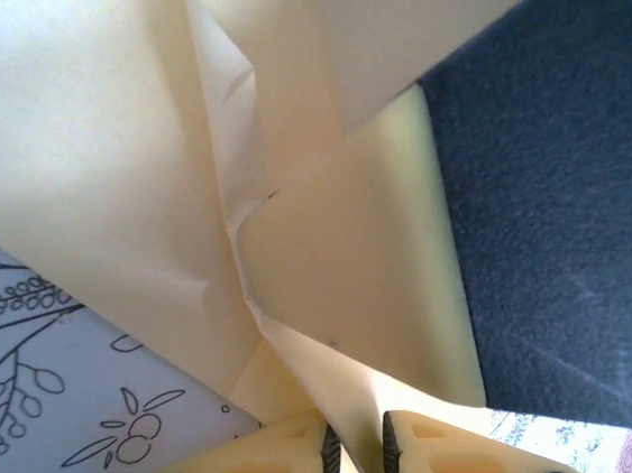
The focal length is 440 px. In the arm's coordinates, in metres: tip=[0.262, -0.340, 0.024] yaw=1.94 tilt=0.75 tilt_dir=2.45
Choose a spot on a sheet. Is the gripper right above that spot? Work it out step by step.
Sheet: at (347, 392)
Spot straight below the gripper: (361, 429)
Offset right in the picture ~ -0.004 m
Offset up in the picture ~ 0.010 m
Picture right, in the arm's axes = (cos(yaw), sin(yaw)) = (cos(1.94), sin(1.94)) = (-0.361, 0.933)
Picture up, in the arm's axes = (-sin(yaw), cos(yaw)) = (-0.933, -0.361)
Move = offset right * picture right + offset up * picture up = -0.004 * (-0.361, 0.933) + 0.010 * (-0.933, -0.361) = (-0.008, -0.007) m
Target = tip + move = (0.262, -0.340) + (-0.008, -0.007) = (0.254, -0.347) m
Distance to move = sqrt((-0.008)**2 + (-0.007)**2) = 0.011 m
Lined up (within 0.02 m)? 0.011 < 0.02, so yes
